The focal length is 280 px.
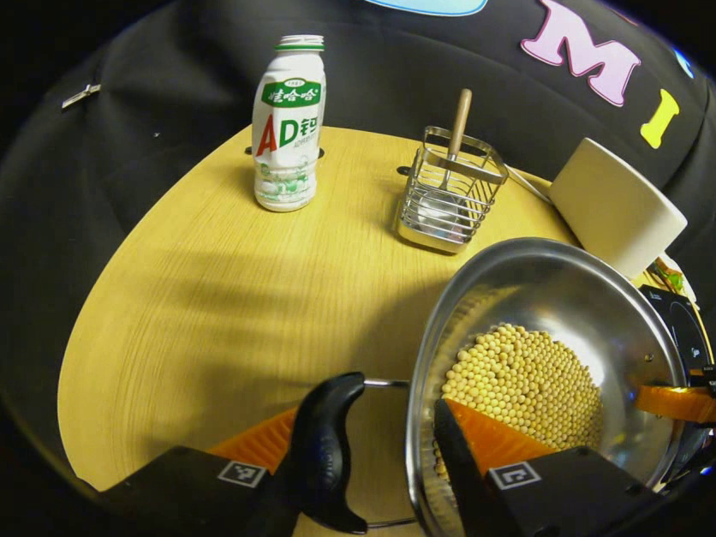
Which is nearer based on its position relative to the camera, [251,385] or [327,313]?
[251,385]

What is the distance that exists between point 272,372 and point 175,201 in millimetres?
237

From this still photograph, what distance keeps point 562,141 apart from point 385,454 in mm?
788

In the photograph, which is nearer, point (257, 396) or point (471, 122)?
point (257, 396)

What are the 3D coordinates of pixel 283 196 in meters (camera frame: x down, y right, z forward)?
(-0.074, -0.069, 0.240)

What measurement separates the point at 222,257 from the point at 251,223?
51 mm

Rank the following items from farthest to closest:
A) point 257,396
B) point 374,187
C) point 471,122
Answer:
point 471,122, point 374,187, point 257,396

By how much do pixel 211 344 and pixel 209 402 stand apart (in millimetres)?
44

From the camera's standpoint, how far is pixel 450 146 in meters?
0.245

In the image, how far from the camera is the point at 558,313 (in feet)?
0.634

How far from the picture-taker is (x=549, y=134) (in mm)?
479

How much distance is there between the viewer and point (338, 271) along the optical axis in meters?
0.219

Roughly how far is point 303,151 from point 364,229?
101 millimetres

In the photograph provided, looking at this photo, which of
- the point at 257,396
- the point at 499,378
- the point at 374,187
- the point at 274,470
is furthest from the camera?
the point at 374,187

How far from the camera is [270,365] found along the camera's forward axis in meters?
0.156

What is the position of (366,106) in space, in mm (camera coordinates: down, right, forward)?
(-386, 5, 488)

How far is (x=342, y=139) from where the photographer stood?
0.425 meters

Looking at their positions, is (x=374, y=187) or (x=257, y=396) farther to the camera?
(x=374, y=187)

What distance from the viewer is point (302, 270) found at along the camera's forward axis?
8.39 inches

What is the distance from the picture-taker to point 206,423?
4.71 inches

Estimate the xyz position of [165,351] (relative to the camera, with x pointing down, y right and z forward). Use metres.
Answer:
(0.059, -0.132, 0.144)

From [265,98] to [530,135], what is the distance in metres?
0.621

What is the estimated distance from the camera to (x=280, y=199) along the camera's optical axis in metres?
0.240
